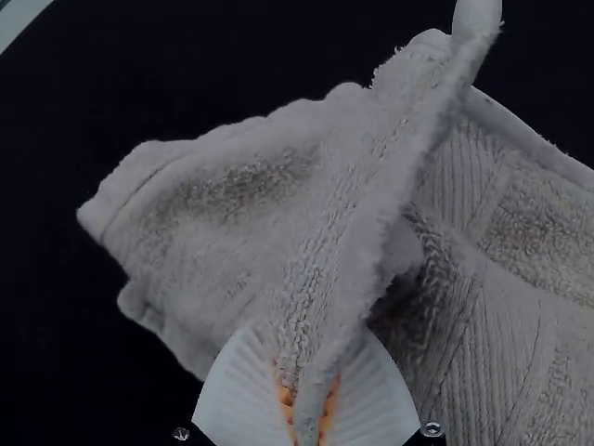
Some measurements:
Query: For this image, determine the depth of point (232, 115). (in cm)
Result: about 26.2 centimetres
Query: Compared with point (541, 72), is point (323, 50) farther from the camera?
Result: yes
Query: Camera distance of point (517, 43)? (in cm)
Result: about 23.8 centimetres
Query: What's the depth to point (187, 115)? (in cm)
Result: about 27.2 centimetres
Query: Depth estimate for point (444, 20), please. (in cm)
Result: about 25.5 centimetres
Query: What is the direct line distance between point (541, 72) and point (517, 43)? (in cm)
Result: about 2.6 centimetres
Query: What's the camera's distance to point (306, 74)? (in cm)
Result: about 26.3 centimetres
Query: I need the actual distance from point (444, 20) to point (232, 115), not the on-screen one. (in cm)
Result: about 13.0 centimetres
